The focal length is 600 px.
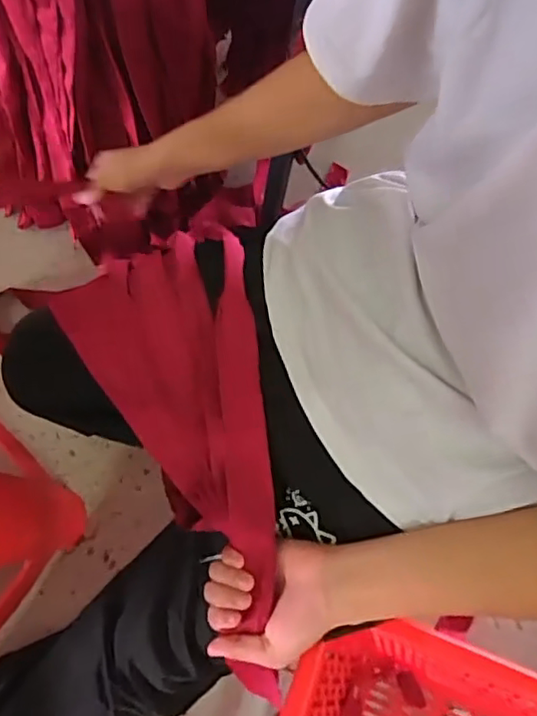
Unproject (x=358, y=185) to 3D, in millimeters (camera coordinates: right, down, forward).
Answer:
(78, -159, 528)

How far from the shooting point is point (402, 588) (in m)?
0.510

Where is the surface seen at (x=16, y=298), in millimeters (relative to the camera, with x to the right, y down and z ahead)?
(-471, -119, 1065)

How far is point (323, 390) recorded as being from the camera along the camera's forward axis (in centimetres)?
52.1

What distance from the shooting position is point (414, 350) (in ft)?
1.578

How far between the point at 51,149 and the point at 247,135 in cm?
46.5

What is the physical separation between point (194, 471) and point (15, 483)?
0.324 m

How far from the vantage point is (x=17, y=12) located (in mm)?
628

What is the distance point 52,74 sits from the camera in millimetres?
714

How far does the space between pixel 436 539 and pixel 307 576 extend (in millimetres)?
112

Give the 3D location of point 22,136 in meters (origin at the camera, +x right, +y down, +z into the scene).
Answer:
(-0.371, -0.336, 0.829)

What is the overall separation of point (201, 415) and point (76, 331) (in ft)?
0.534

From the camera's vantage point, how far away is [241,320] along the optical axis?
0.561 m

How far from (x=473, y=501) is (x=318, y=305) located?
19.1 cm

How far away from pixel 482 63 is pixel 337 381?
0.286 meters

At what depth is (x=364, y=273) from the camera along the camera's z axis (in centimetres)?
50.3

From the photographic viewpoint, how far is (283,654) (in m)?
0.537

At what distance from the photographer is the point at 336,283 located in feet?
1.680
